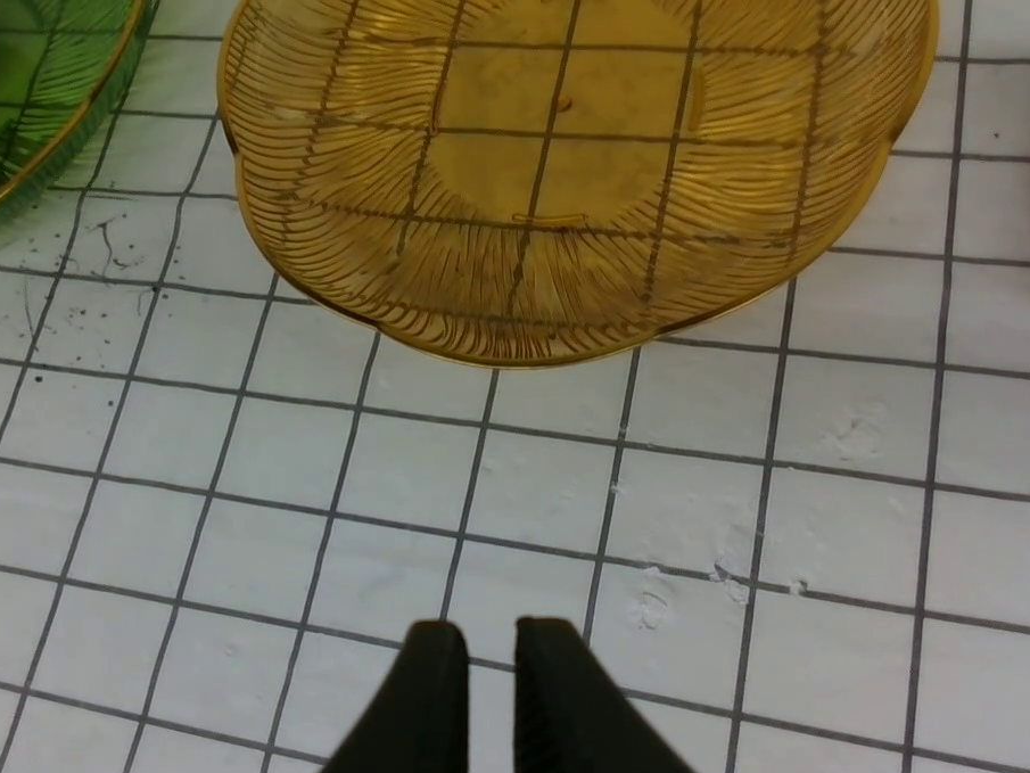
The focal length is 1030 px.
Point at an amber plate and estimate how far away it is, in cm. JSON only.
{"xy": [550, 174], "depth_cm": 39.3}
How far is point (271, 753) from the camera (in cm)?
34.2
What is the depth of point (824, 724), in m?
0.31
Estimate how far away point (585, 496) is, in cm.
34.8
